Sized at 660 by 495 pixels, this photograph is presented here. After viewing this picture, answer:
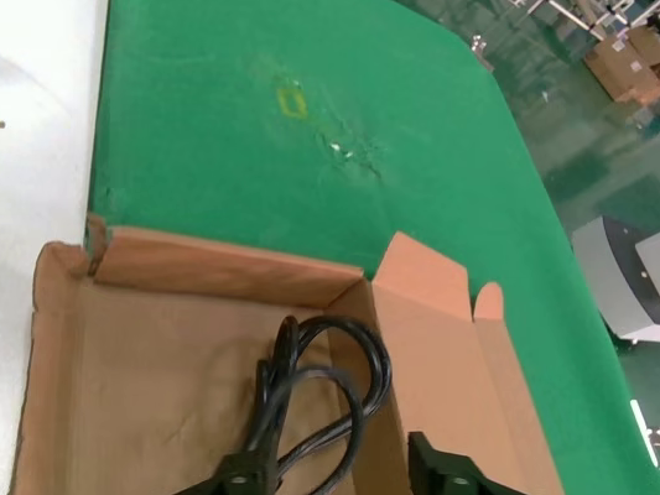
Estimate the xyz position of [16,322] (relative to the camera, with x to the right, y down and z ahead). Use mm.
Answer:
(-173, 41, 258)

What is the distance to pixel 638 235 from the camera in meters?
2.228

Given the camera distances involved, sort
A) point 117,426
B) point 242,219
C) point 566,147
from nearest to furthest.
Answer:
1. point 117,426
2. point 242,219
3. point 566,147

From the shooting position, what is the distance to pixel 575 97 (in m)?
3.776

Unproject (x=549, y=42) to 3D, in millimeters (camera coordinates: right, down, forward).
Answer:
(1794, -1679, 4098)

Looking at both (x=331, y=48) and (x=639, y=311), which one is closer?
(x=331, y=48)

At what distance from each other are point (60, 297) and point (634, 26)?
213.70 inches

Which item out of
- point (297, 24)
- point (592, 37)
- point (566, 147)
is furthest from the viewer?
point (592, 37)

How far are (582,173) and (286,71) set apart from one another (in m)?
3.089

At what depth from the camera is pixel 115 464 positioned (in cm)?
24.3

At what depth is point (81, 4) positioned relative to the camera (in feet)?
1.333

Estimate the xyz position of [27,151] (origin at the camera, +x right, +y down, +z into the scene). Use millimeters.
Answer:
(-200, -64, 313)

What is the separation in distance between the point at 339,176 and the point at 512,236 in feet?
0.830

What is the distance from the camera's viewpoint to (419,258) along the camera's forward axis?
40.3cm

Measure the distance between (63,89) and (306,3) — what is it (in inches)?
13.90

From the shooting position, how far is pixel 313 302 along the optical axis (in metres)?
0.362

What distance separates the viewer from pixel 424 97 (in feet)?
2.129

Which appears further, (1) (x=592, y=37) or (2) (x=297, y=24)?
(1) (x=592, y=37)

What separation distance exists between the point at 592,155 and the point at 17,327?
3724 mm

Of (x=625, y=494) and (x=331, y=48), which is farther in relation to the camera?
(x=331, y=48)

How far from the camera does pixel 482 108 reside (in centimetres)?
73.5

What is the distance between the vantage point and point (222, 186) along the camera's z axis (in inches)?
15.22

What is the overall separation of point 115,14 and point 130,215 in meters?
0.204
